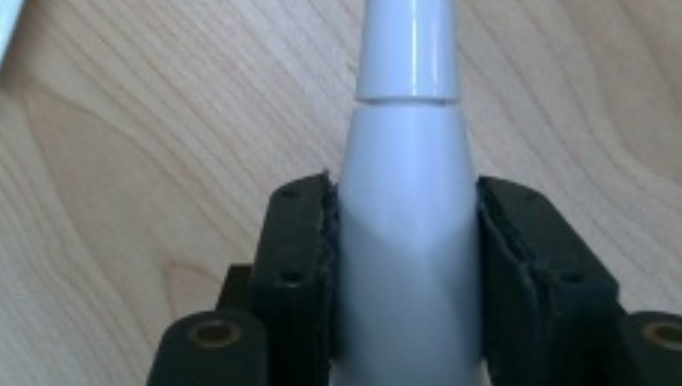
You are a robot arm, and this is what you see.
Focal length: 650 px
<question>How far is point x=468, y=318 from me, looking through this camera in millimeters? Just the number.</question>
<answer>89</answer>
<question>the electric toothbrush at x=402, y=175 further from lens than point x=94, y=172
(Y/N)</question>
<answer>N</answer>
<question>Of point x=477, y=381 and point x=112, y=270, which sits deeper in the scene?</question>
<answer>point x=112, y=270</answer>
<question>Distance, point x=468, y=318 to point x=94, y=172 in millimeters? Just the number.</question>
<answer>96</answer>
<question>depth from camera for point x=629, y=16
(Unit: millimeters) Just the number.</question>
<answer>146</answer>
<question>How far away from the viewer does point x=557, y=37 sit in millimeters? Just the number.</question>
<answer>147</answer>
